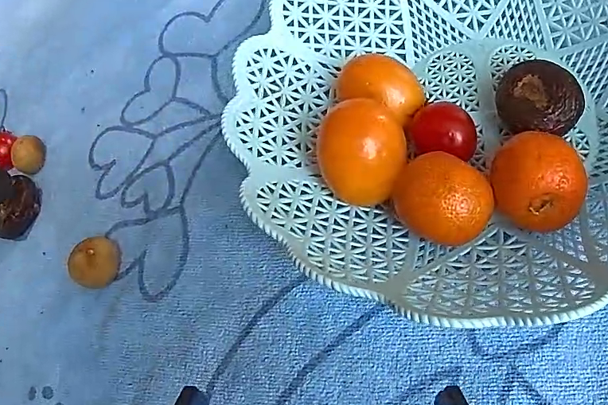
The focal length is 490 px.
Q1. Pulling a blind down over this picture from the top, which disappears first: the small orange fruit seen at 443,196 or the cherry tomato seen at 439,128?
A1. the cherry tomato

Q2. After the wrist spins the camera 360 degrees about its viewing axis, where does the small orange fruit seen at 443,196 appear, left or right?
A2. right

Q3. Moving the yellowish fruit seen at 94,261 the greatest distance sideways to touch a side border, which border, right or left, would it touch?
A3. right

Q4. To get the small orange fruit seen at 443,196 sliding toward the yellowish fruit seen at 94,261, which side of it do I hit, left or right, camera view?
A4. right

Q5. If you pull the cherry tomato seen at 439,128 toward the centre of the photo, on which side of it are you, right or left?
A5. left

